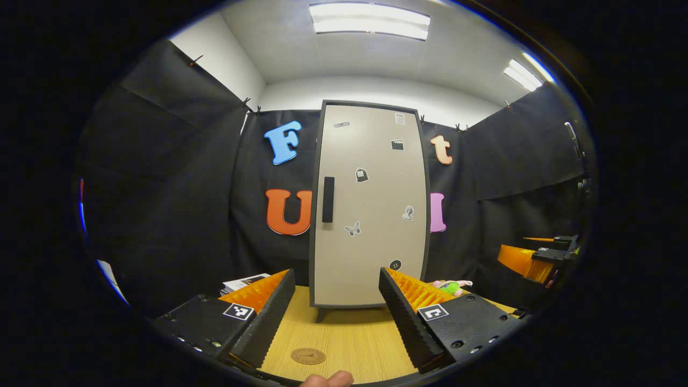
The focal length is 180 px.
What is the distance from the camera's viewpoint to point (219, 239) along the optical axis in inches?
30.14

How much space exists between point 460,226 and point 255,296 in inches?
47.52

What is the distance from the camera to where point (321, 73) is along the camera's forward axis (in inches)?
61.63

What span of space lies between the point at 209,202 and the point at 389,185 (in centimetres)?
90.0

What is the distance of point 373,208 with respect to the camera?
1.632 feet

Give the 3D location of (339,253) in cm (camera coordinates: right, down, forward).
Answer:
(-0.9, 19.8, 47.5)

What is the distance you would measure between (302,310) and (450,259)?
943mm

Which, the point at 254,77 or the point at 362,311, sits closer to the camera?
the point at 362,311

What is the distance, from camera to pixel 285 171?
99.5 centimetres

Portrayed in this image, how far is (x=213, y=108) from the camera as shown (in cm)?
66.4

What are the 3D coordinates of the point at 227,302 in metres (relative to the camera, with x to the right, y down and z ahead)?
(-0.072, 0.077, 0.068)

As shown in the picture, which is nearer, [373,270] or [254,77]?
[373,270]

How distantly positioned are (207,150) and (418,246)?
3.617ft

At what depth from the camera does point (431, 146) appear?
107.7 cm

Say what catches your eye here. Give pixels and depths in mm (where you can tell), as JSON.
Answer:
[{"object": "table", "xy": [349, 332]}, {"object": "dark vertical handle", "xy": [328, 199], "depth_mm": 486}]

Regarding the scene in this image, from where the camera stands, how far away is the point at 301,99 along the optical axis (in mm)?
1520

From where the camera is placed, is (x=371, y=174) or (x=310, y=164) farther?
(x=310, y=164)

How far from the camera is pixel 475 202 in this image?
0.95 metres
